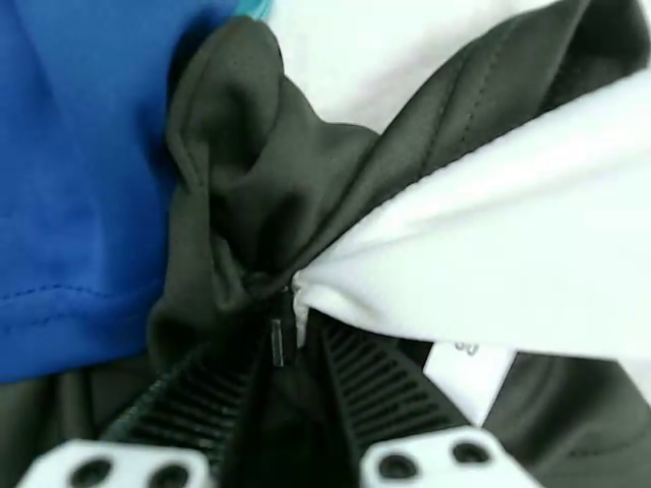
Report the depth value at point (392, 68).
(A) 205 millimeters
(B) 130 millimeters
(C) 83 millimeters
(D) 52 millimeters
B
Point (30, 415): less than 300 millimeters from camera?
(A) No
(B) Yes
B
Is point (436, 112) nearer than 200 millimeters to the camera or not?
(A) Yes
(B) No
A
What's the depth to point (529, 403)?
(A) 192 millimeters
(B) 41 millimeters
(C) 69 millimeters
(D) 115 millimeters
D
What's the camera depth reading for point (332, 154)?
(A) 251 millimeters
(B) 119 millimeters
B
please estimate depth for point (228, 40)
(A) 216 millimeters
(B) 107 millimeters
(C) 53 millimeters
B
